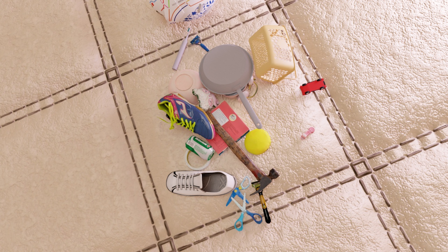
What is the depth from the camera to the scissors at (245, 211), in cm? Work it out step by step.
Edge pixels: (243, 197), (242, 229)
Real span across the view ≈ 10.6 cm
Span in pixels = √((243 − 242)² + (229 − 197)²) = 32 px
Focal length ≈ 320 px
Depth = focal length × real span ÷ span in pixels = 320 × 10.6 ÷ 32 = 106.0 cm
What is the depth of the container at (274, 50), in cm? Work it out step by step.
Edge pixels: (265, 25), (277, 82)
Real span across the view ≈ 21.1 cm
Span in pixels = √((277 − 265)² + (82 − 25)²) = 58 px
Depth = focal length × real span ÷ span in pixels = 320 × 21.1 ÷ 58 = 116.4 cm
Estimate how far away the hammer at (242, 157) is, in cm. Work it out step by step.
Edge pixels: (209, 110), (255, 194)
Real span across the view ≈ 32.8 cm
Span in pixels = √((255 − 209)² + (194 − 110)²) = 96 px
Depth = focal length × real span ÷ span in pixels = 320 × 32.8 ÷ 96 = 109.3 cm
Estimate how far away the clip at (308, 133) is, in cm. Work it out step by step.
Edge pixels: (300, 138), (314, 127)
Real span across the view ≈ 6.0 cm
Span in pixels = √((314 − 300)² + (138 − 127)²) = 18 px
Depth = focal length × real span ÷ span in pixels = 320 × 6.0 ÷ 18 = 106.7 cm
